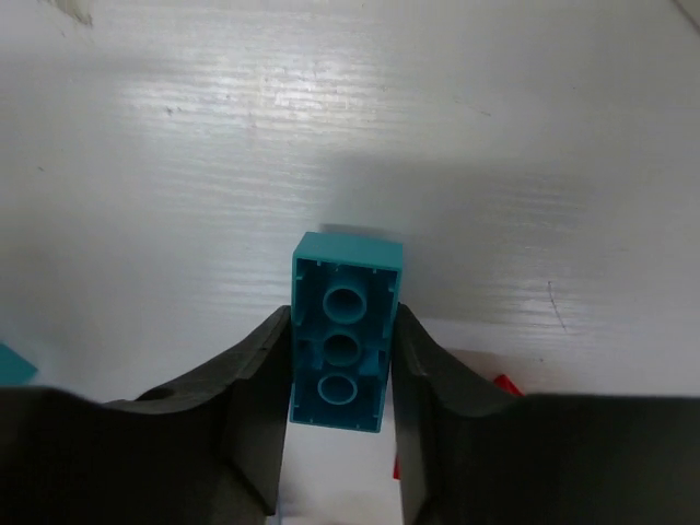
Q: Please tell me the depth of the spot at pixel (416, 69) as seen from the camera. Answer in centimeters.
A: Close to 12.4cm.
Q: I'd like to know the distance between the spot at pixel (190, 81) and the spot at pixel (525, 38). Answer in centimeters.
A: Roughly 10.0cm.
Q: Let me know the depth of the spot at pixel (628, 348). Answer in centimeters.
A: 15.0cm from the camera.
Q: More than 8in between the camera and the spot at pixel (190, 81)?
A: no
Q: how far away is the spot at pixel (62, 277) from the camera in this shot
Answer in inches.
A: The depth is 6.5in.
